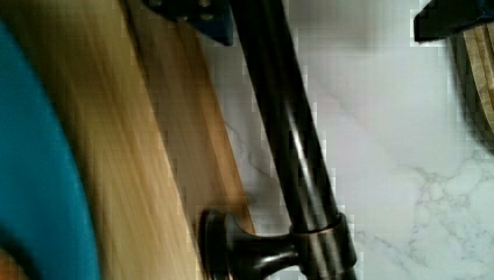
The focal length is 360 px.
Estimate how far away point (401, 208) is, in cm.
23.7
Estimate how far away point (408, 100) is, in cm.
22.9
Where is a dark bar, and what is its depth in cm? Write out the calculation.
Location: (262, 29)
Edge pixels: (262, 118), (307, 106)
Size in the image = √((307 - 262)² + (118 - 106)²) = 47 px
Physical size ≈ 2.0 cm
Depth = focal length × physical size / size in the image = 360 × 2.0 / 47 = 15.3 cm
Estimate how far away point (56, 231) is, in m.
0.096
